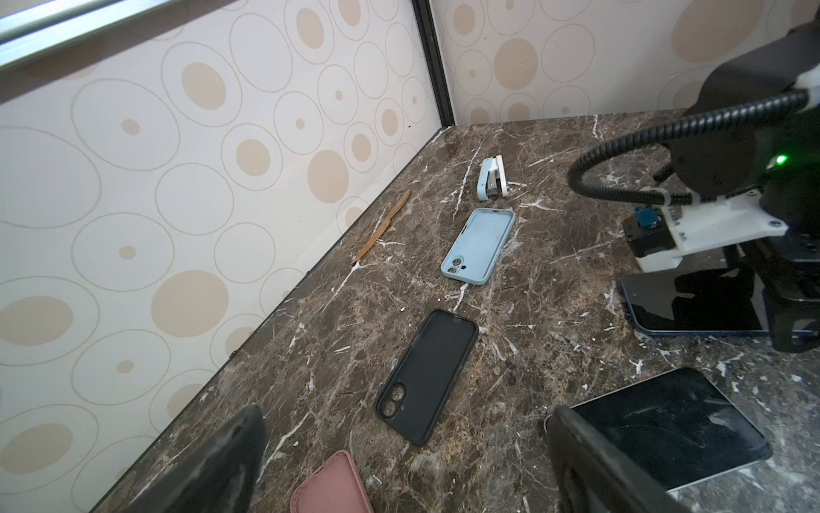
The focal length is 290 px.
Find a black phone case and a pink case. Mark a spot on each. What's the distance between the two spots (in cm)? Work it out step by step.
Black phone case: pixel (428, 369), depth ≈ 35.3 cm
Pink case: pixel (331, 492), depth ≈ 30.0 cm
Offset in the image plane ≈ 14.6 cm
Depth offset = 35.3 - 30.0 = 5.3 cm
Total distance = √(offset in the image plane² + depth offset²) = √(14.6² + 5.3²) = 15.5 cm
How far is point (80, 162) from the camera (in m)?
0.351
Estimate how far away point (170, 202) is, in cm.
42.7
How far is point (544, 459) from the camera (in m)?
0.259
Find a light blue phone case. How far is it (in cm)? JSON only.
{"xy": [468, 264], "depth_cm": 44.2}
